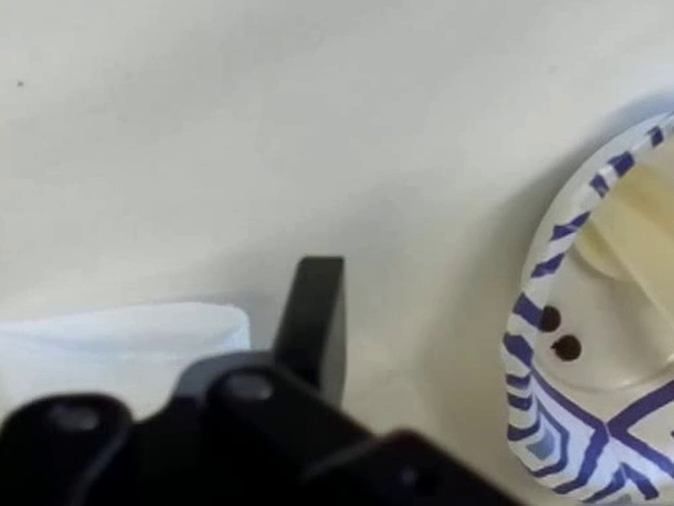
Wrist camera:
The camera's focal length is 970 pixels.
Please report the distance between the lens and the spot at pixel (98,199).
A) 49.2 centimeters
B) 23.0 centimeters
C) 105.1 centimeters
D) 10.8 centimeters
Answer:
B
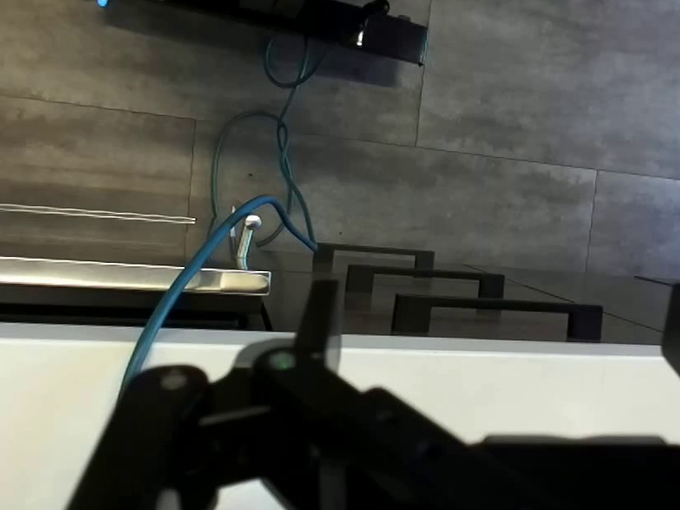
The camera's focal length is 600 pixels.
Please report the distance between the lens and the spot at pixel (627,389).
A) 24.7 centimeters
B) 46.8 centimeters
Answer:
B
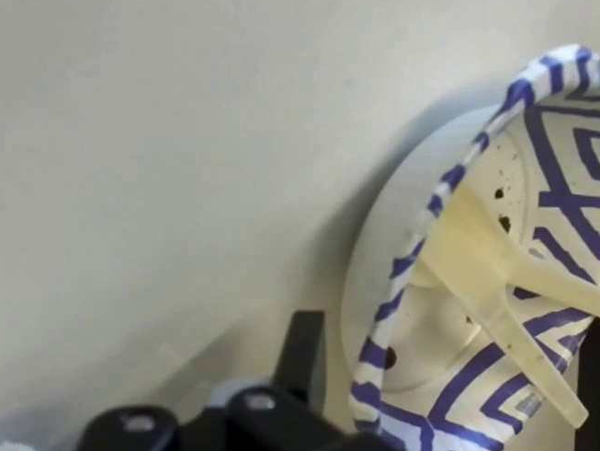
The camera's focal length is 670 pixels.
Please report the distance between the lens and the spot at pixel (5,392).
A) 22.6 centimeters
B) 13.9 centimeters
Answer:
B
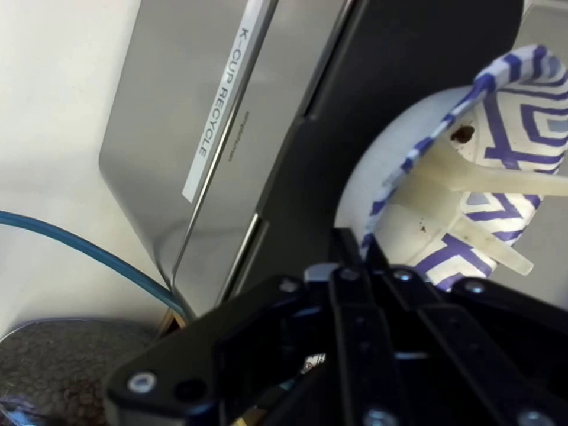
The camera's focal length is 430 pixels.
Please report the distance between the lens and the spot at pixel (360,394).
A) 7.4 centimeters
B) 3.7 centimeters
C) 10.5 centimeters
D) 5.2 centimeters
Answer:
A
